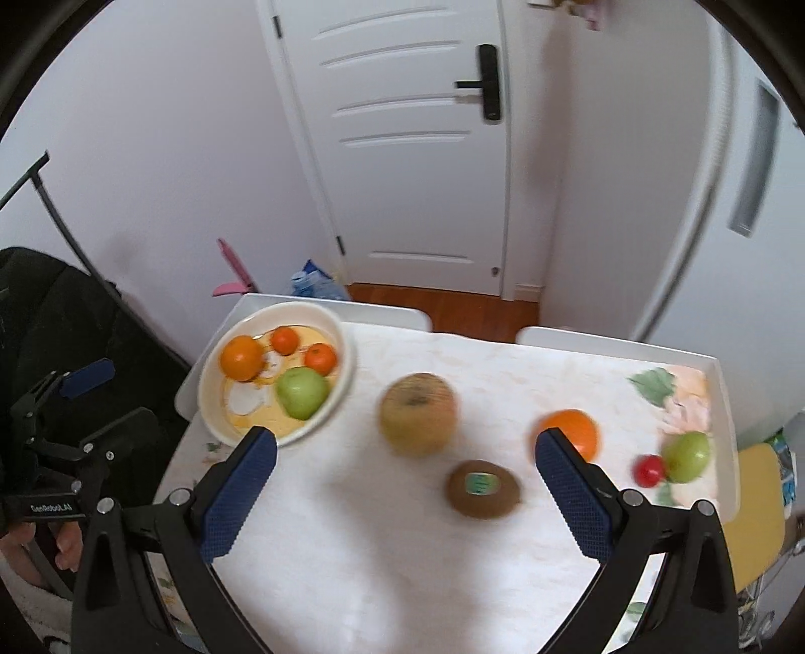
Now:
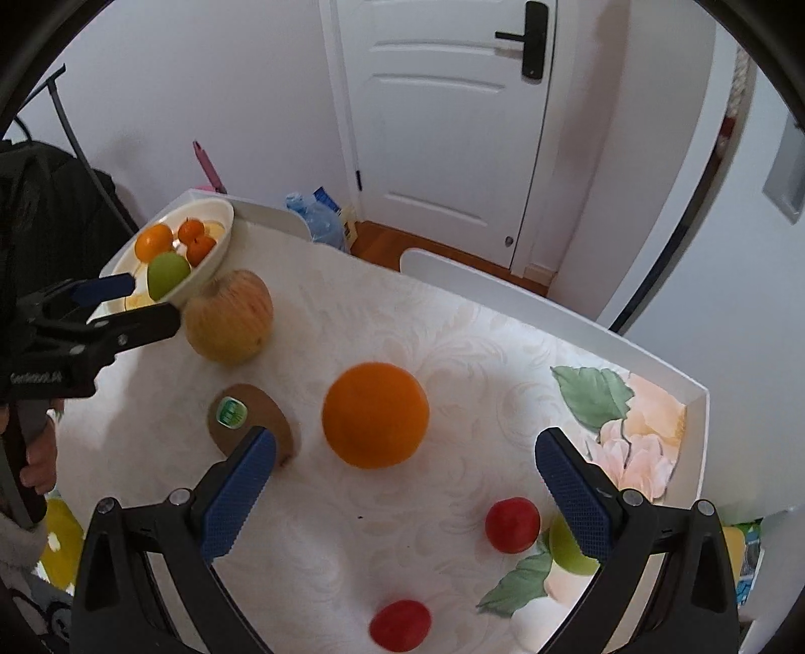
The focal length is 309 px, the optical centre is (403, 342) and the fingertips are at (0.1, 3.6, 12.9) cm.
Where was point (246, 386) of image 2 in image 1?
[474, 461]
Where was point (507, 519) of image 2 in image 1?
[647, 467]
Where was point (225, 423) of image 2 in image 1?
[479, 493]
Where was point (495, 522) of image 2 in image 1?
[641, 471]
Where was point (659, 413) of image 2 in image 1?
[692, 382]
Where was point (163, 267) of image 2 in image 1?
[305, 385]
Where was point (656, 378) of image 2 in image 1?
[684, 362]
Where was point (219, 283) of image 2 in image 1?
[416, 391]
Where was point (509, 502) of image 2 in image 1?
[641, 458]
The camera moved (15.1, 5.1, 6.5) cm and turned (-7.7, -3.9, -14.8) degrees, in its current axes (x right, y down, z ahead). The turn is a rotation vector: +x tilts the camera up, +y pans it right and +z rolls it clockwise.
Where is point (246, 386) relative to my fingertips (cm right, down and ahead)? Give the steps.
Same point in image 1: (474, 461)
Lens distortion: too large to triangulate
Depth by eye ≈ 17.9 cm
Right of the camera ≈ -10.1 cm
Down from the camera ≈ 2.8 cm
From the fingertips = (right, down, depth) - fingertips = (-10.1, 2.8, 17.9) - (0.1, 3.6, 12.9) = (-10.2, -0.8, 5.0) cm
Is that point where the fingertips would close? no
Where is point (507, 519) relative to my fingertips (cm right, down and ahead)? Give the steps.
Same point in image 1: (647, 467)
Lens distortion: too large to triangulate
Depth by eye ≈ 13.5 cm
Right of the camera ≈ 5.4 cm
Down from the camera ≈ 9.2 cm
From the fingertips = (right, down, depth) - fingertips = (5.4, 9.2, 13.5) - (0.1, 3.6, 12.9) = (5.3, 5.6, 0.6) cm
Is that point where the fingertips would close? no
